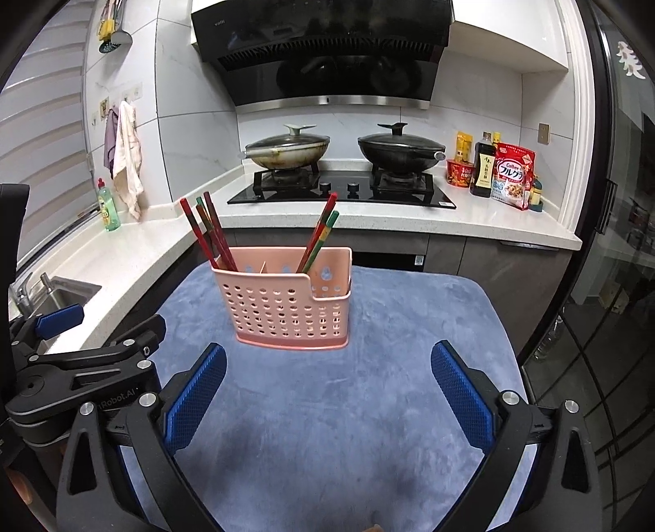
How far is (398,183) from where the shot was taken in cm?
86.6

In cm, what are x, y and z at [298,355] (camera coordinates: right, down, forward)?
(-4.8, 12.3, 37.6)

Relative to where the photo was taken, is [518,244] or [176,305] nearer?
[176,305]

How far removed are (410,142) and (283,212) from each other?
46.6cm

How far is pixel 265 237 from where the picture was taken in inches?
29.46

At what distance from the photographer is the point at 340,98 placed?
900mm

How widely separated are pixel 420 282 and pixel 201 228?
62.9 centimetres

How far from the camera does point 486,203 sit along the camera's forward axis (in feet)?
2.594

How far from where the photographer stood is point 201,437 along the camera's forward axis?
0.252m

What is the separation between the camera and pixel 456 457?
8.87 inches

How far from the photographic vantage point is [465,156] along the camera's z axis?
0.976m

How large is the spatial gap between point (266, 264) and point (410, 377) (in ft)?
0.883

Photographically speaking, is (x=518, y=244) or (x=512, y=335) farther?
(x=512, y=335)

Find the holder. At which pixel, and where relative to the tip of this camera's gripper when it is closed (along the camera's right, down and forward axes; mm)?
(287, 303), offset (-57, 1, 200)

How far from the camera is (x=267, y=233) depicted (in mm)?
739

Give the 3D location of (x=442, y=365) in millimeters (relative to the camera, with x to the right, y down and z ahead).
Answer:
(52, 41, 104)

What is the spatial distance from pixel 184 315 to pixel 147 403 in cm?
44.0

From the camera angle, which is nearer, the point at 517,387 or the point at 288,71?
the point at 517,387
